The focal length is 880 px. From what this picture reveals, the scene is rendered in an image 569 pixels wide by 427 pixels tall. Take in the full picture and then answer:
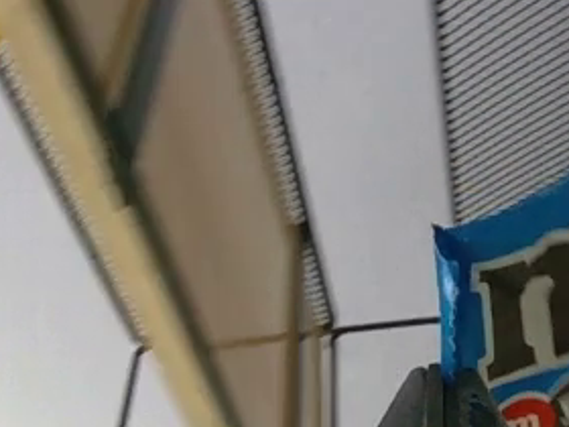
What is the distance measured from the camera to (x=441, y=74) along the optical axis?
53.7 cm

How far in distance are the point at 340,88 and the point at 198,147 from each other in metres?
0.351

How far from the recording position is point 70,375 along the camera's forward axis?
1.879 feet

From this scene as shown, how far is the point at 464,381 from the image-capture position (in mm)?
128

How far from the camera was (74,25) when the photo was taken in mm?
139

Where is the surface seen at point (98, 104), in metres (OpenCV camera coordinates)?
(-0.027, -0.016, 0.145)

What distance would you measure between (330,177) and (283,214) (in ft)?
0.713

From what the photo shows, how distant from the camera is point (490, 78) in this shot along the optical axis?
531mm

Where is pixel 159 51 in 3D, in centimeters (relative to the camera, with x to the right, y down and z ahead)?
(-2.4, -3.2, 18.6)

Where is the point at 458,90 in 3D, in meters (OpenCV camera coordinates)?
(0.108, -0.075, 0.535)

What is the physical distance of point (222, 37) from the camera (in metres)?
0.269

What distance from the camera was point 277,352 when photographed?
275mm

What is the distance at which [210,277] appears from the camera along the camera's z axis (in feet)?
0.647

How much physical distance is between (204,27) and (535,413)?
141 mm

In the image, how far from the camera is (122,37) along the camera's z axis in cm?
16.4

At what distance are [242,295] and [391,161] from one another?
327mm
